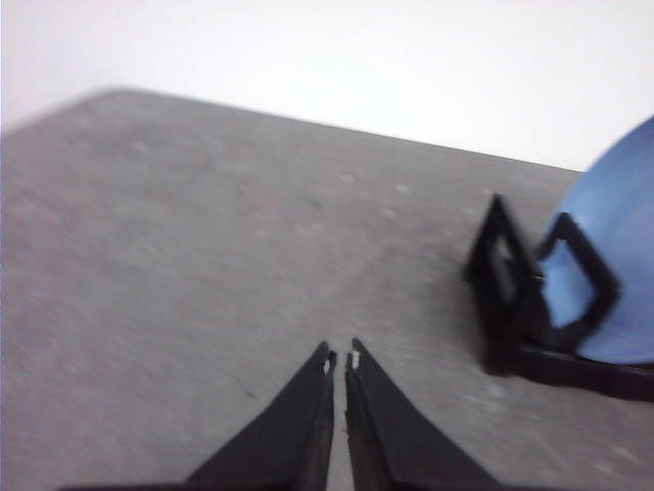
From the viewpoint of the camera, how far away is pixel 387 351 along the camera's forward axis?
308 millimetres

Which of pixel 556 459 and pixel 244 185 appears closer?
pixel 556 459

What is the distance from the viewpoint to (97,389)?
0.25 metres

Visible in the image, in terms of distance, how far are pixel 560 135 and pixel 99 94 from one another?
2.194 feet

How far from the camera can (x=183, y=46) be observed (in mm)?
671

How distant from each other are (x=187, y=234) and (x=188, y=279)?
0.202 feet

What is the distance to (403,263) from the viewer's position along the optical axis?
40.6 centimetres

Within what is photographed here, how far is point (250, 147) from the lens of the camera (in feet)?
1.88

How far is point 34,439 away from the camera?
21.7cm

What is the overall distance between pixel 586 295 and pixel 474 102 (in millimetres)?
436

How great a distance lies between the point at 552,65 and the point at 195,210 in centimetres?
53.2

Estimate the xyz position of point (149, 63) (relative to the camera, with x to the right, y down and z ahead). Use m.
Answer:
(-0.279, -0.265, 0.684)

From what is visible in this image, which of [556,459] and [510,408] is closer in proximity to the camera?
[556,459]

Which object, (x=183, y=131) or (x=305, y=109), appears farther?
(x=305, y=109)

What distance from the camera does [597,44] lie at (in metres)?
0.63

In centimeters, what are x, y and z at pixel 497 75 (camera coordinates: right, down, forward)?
(22.3, -24.0, 66.2)

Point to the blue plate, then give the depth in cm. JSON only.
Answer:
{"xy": [636, 251], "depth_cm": 34.0}

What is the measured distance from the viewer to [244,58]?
674 millimetres
